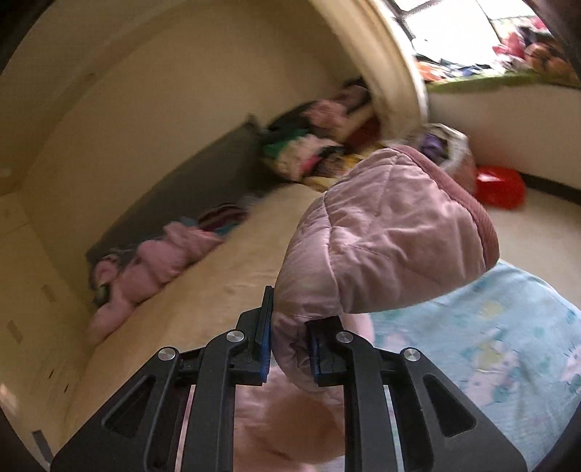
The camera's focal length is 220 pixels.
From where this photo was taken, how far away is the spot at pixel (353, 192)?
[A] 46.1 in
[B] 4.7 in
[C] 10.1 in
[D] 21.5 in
[B] 4.7 in

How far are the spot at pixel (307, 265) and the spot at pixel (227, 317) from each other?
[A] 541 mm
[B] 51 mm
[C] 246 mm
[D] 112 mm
[A] 541 mm

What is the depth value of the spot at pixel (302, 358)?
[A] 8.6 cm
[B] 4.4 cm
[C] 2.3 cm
[A] 8.6 cm

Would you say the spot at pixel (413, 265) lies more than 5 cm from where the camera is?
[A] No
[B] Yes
[B] Yes

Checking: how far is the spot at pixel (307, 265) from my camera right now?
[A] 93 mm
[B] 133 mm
[A] 93 mm

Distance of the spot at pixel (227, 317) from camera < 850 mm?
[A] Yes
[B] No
[A] Yes

